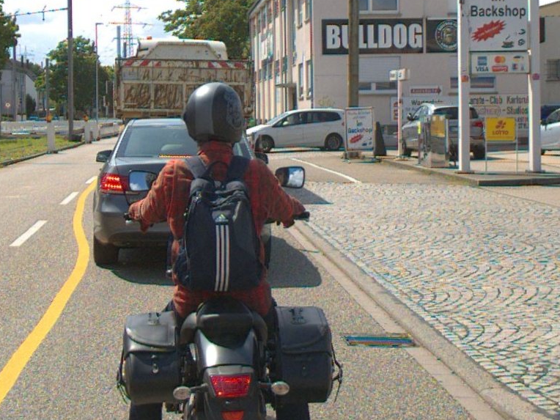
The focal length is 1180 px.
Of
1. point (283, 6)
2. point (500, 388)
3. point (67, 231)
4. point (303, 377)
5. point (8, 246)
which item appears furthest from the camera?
point (283, 6)

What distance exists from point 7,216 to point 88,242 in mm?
3966

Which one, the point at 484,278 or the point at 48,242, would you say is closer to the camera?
the point at 484,278

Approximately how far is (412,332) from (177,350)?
4.67 m

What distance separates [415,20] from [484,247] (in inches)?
1476

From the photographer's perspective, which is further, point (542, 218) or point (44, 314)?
point (542, 218)

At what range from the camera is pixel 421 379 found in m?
7.23

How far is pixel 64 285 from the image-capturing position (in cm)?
1087

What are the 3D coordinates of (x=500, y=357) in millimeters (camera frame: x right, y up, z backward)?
(1389, -883, -7687)

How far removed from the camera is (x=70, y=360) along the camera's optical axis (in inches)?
297

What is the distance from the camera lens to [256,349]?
4.47 m

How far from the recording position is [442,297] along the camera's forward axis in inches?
391

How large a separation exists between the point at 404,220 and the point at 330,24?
33680mm

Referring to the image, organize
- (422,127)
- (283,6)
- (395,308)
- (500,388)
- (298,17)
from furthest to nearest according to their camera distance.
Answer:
(283,6)
(298,17)
(422,127)
(395,308)
(500,388)

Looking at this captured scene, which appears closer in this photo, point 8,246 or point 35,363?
point 35,363

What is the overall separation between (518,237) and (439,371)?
6.65 meters

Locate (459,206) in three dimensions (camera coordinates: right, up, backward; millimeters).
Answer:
(2747, 62, -18402)

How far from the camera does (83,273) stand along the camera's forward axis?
11.6 meters

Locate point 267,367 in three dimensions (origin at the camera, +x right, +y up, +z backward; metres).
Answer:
(-0.05, -0.56, -4.49)

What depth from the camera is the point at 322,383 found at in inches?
173

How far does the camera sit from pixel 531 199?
19527mm

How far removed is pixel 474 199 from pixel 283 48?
44.6 meters

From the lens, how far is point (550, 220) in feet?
53.3
